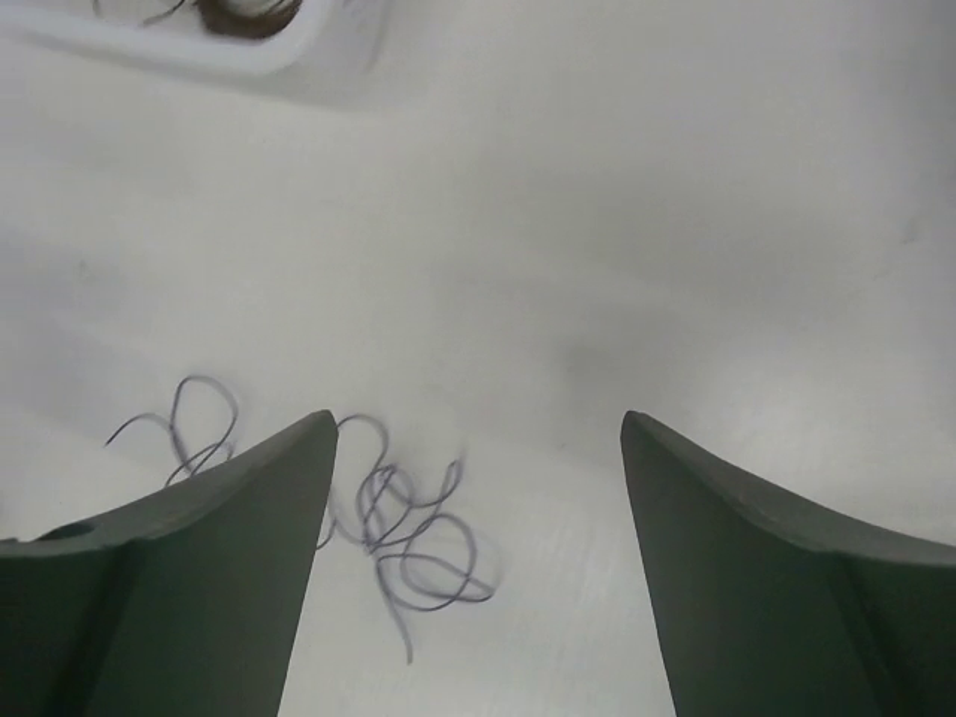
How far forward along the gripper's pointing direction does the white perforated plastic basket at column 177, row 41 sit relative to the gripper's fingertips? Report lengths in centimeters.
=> Around 29.3 centimeters forward.
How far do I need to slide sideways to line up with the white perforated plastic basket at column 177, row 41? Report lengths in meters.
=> About 0.183 meters to the left, I think.
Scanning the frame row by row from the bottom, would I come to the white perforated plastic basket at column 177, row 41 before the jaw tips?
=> No.
